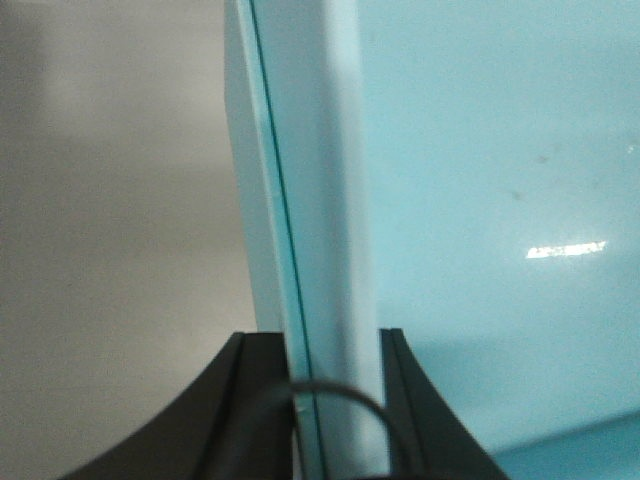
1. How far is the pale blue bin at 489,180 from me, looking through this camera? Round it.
Roughly 17cm
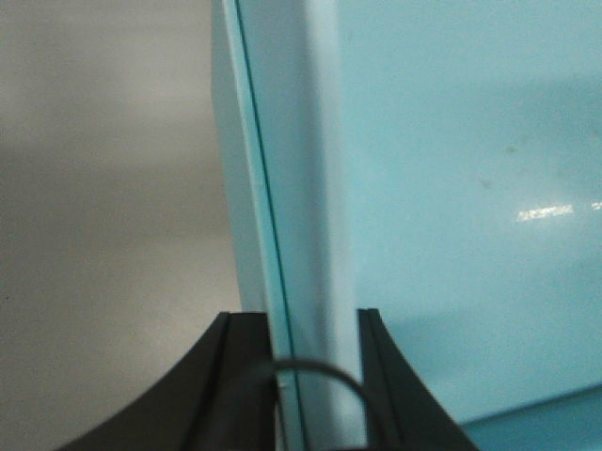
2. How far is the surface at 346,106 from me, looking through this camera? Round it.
Roughly 15cm
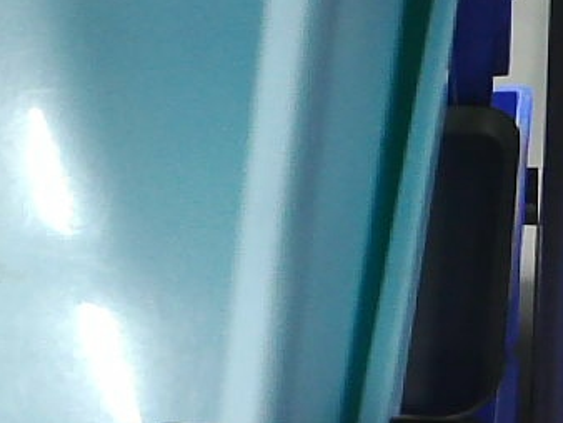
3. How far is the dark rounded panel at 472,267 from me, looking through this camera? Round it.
Roughly 43cm
